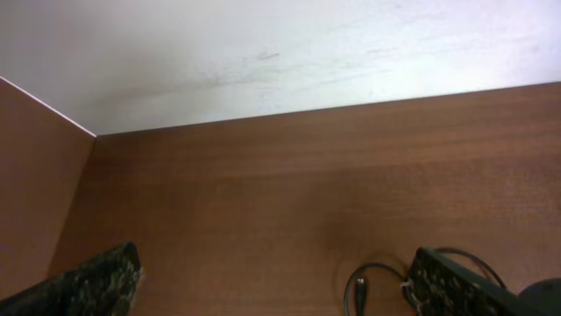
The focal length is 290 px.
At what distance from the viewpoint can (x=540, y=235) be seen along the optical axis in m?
0.446

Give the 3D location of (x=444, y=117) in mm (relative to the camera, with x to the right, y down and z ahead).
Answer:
(331, -84, 572)

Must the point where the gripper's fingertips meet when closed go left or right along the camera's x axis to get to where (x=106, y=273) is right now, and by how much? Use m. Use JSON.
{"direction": "left", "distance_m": 0.046}

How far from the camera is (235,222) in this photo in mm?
568

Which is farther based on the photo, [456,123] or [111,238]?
[111,238]

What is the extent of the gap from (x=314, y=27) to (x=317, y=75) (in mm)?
111

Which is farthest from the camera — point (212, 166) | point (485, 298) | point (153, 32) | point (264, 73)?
point (212, 166)

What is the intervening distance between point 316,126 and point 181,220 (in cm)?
35.0

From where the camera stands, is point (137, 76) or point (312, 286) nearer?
point (312, 286)

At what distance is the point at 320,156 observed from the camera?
591 mm

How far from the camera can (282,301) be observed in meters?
0.484

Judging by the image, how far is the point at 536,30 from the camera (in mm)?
450

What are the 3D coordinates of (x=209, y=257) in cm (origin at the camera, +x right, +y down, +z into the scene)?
(-13.9, 19.0, 54.6)

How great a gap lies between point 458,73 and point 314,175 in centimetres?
33.8

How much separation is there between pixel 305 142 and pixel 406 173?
0.688 ft

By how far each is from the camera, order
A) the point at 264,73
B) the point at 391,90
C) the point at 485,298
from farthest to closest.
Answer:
the point at 391,90 > the point at 264,73 > the point at 485,298

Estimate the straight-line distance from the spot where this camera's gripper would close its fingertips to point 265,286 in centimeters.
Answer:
44.9

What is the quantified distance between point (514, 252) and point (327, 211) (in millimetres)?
300

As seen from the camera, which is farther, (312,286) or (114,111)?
(114,111)

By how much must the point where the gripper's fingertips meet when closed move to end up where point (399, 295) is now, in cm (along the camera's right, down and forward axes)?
(19.0, 18.4, 35.6)

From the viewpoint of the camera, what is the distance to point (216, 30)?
1.512 ft

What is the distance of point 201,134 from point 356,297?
48.0 centimetres

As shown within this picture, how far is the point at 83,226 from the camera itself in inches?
25.25

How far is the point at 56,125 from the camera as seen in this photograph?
0.664 metres

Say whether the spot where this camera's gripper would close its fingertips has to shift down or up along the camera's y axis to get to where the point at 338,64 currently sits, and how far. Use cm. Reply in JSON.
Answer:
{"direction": "up", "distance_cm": 20.7}

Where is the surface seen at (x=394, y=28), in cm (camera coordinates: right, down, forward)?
(18.2, -20.8, 45.3)

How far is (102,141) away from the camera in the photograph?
749 mm
